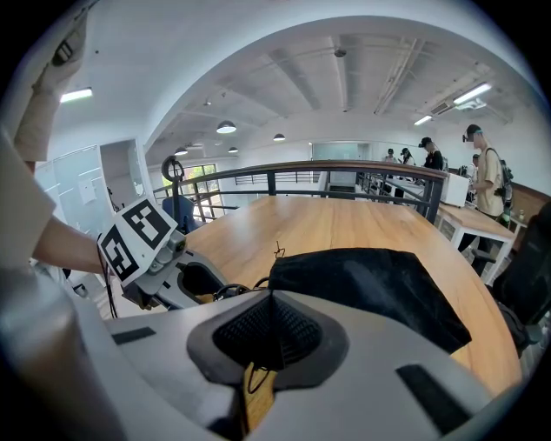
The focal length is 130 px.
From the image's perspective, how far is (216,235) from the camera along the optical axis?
45.0cm

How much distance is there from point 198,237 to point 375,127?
22.357 ft

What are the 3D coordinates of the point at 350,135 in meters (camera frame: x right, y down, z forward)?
(3.222, -3.690, 4.650)

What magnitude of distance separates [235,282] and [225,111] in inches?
228.54

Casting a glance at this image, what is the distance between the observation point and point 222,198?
256.46 inches

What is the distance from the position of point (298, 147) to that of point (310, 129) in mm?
1025

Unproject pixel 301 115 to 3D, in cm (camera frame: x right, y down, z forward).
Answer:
(113.5, -468.2, 490.4)

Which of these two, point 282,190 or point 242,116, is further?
point 242,116

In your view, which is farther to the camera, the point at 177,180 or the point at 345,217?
the point at 177,180

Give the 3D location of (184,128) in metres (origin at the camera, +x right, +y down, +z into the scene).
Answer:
(-3.593, -3.705, 3.995)

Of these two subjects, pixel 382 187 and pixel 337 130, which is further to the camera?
pixel 337 130

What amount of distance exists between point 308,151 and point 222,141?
14.095 feet

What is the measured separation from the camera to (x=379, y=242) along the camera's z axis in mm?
327

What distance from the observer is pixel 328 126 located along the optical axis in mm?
4796

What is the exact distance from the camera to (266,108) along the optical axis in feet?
13.955

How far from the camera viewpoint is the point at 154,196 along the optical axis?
2.549 metres

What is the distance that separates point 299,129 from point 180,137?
5.236 meters

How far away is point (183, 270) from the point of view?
157 millimetres

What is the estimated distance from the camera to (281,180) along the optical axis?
6.978 metres

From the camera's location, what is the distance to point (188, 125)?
3942 mm

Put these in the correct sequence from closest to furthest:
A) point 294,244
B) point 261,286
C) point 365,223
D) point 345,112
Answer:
point 261,286, point 294,244, point 365,223, point 345,112

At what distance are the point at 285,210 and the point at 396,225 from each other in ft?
1.589

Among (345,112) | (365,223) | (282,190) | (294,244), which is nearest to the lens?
(294,244)
